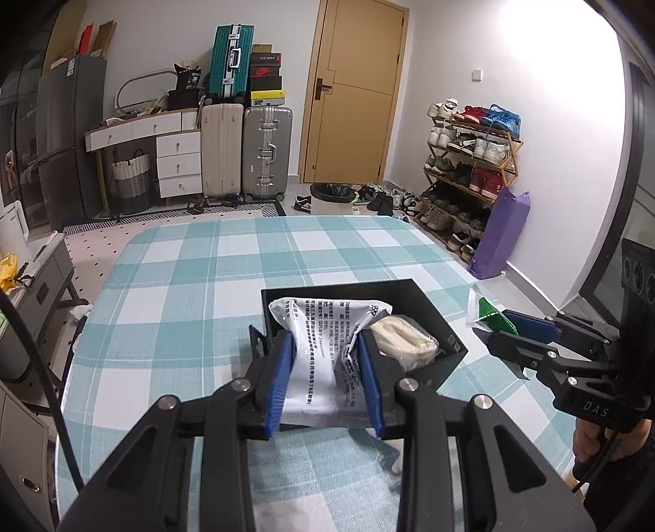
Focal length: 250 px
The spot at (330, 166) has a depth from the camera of 2.363 meters.
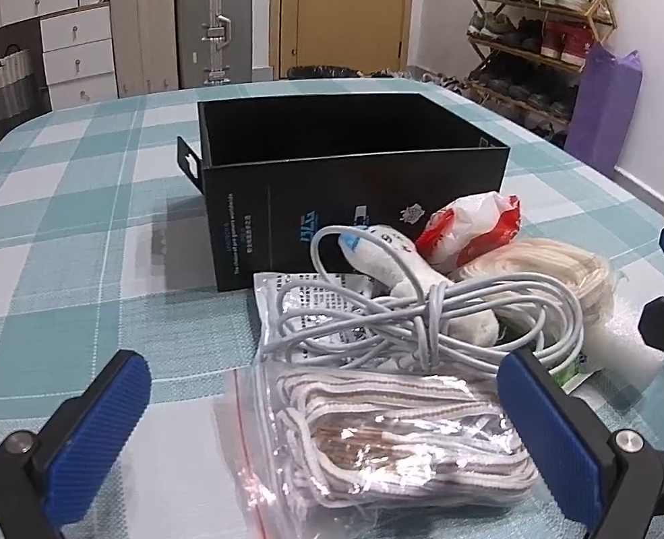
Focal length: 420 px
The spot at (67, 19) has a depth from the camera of 1.292 meters.
